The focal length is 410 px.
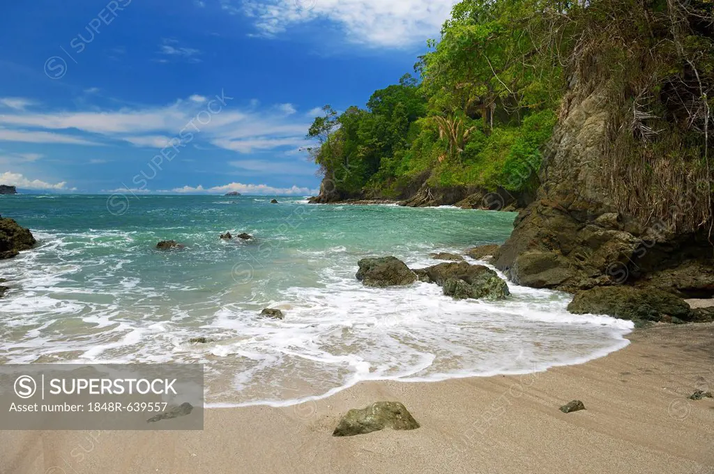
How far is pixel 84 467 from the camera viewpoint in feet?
9.86

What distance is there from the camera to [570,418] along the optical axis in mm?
3549

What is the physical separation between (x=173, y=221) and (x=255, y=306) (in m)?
26.3

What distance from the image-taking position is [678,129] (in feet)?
24.8

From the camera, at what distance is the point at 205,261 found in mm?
13719

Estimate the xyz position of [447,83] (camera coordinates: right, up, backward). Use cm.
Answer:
(244, 413, -1096)

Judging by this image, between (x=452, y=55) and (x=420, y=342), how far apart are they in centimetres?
770

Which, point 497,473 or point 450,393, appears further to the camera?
point 450,393

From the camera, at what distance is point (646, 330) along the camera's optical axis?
6.32 metres

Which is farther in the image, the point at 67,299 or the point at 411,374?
the point at 67,299

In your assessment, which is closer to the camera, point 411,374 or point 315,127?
point 411,374

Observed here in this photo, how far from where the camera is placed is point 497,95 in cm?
1051

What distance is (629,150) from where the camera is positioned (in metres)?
8.02

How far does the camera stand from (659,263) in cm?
835

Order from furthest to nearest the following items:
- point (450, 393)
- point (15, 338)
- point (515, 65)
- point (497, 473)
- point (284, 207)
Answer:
point (284, 207), point (515, 65), point (15, 338), point (450, 393), point (497, 473)

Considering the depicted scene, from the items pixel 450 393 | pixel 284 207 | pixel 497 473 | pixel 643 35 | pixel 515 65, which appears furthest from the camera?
pixel 284 207

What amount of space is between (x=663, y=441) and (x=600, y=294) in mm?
4922

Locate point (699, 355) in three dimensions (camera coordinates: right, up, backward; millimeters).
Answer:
(4263, -1470, -5055)

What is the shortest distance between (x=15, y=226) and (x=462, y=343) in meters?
18.4

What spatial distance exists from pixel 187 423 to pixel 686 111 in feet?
30.8

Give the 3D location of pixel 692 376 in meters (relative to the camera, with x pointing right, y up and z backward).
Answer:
(3.65, -1.52, -4.42)

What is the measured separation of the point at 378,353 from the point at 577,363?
2.45m

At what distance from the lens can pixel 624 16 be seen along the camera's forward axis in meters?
7.39
